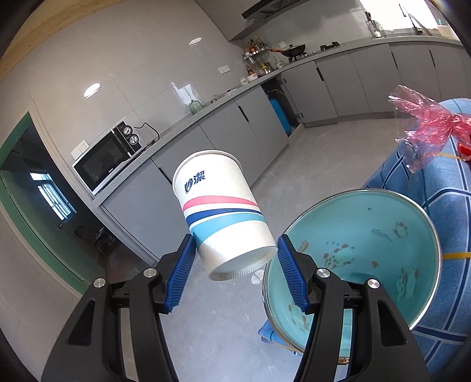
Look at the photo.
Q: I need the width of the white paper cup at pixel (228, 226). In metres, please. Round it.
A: About 0.05 m.
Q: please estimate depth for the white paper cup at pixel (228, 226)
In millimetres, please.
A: Close to 108 mm.
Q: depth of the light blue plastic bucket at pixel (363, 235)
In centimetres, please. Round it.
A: 25 cm.
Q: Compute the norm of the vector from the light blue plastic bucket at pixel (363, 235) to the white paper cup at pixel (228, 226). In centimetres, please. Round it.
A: About 27 cm apart.
